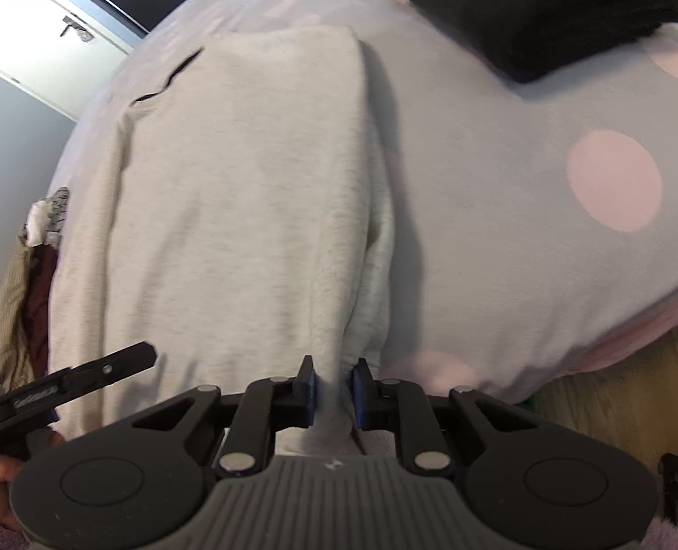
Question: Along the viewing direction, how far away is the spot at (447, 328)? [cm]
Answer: 16.2 cm from the camera.

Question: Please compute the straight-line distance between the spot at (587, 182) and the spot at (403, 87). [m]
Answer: Around 0.151 m.

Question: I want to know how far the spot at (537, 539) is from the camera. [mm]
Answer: About 31 mm from the camera.

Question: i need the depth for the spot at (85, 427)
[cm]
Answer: It's about 26.0 cm away.

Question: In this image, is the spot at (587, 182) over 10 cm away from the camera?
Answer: Yes

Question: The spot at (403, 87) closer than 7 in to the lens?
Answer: No

